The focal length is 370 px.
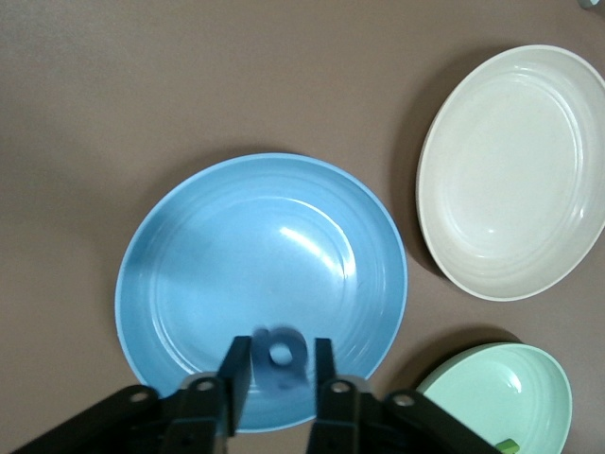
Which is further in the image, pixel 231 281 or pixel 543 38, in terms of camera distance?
pixel 543 38

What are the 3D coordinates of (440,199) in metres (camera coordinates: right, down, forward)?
(0.105, -0.025, 0.286)

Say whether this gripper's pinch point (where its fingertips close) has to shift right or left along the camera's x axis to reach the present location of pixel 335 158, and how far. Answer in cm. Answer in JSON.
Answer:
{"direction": "right", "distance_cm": 3.2}

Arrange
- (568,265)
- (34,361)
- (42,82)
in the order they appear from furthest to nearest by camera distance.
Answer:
(568,265), (34,361), (42,82)

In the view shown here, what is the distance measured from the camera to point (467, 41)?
272 mm

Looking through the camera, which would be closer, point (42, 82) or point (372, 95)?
point (42, 82)

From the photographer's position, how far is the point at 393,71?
26.1 cm

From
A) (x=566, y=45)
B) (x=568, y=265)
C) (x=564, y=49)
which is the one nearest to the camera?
(x=564, y=49)

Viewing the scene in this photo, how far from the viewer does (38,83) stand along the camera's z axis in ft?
0.67

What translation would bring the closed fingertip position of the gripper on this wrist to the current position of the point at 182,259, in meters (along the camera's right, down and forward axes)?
(-0.070, -0.044, 0.075)

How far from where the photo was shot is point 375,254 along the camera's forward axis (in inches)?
10.61

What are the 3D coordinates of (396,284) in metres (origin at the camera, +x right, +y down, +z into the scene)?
(0.067, 0.039, 0.269)

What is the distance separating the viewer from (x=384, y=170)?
0.901 feet

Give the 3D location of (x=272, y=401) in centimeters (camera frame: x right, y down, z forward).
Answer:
(-2.4, 12.7, 27.3)

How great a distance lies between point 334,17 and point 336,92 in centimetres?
4.7

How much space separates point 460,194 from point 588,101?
0.440ft

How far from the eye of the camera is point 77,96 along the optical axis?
211 millimetres

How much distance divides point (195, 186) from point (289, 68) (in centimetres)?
10.0

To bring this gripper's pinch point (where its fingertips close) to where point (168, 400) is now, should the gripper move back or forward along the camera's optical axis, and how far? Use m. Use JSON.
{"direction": "back", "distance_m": 0.047}

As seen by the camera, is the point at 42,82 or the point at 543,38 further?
the point at 543,38

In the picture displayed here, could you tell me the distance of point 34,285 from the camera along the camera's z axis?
0.23 meters

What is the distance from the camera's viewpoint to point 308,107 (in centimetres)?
24.9

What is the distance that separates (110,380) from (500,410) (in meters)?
0.35

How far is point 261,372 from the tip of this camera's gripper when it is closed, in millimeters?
21

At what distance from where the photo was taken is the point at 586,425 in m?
0.40

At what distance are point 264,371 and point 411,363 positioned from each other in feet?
0.70

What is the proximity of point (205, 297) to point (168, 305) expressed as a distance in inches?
0.95
